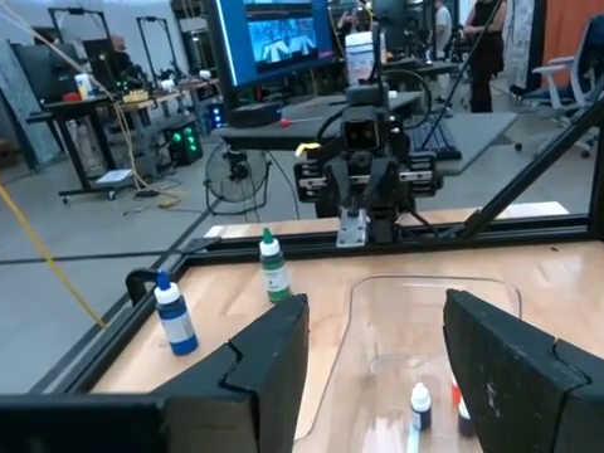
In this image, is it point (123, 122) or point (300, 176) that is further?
point (123, 122)

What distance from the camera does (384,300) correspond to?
0.565 meters

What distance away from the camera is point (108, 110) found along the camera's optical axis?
13.757ft

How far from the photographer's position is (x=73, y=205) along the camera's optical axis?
398.1cm

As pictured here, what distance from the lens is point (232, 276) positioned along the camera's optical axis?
695 mm

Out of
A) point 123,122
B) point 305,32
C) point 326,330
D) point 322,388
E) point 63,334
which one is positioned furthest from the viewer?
point 123,122

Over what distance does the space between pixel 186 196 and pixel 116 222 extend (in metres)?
0.604

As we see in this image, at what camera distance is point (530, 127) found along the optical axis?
3.643m

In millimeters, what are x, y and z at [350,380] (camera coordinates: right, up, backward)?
(54, -170, -443)

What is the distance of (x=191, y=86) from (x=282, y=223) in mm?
4419

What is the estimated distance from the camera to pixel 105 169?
4.380 metres

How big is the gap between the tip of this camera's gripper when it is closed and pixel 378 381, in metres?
0.363

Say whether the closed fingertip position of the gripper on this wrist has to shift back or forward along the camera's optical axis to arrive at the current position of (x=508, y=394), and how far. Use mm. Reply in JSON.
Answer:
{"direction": "back", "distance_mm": 38}

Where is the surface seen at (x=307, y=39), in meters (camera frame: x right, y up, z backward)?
(0.022, 0.633, -1.384)

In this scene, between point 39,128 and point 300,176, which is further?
point 39,128

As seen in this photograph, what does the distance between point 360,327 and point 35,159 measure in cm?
584.3

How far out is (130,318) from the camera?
23.81 inches

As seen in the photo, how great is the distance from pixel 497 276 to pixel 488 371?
1.817ft

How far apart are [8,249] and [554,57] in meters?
4.872

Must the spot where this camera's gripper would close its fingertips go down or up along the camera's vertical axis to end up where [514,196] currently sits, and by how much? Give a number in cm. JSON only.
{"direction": "up", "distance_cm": 6.7}

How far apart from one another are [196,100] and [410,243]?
4815mm

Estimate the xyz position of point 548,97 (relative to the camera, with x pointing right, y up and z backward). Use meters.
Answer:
(2.172, 1.140, -3.413)

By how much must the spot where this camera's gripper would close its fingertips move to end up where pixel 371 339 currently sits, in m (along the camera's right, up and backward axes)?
(0.068, -0.119, -0.388)

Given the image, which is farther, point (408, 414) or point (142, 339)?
point (142, 339)

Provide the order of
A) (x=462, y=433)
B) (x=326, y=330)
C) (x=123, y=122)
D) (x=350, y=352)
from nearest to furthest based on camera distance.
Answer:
(x=462, y=433), (x=350, y=352), (x=326, y=330), (x=123, y=122)

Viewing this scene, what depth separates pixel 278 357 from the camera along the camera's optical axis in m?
0.071

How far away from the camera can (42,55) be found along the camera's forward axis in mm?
3739
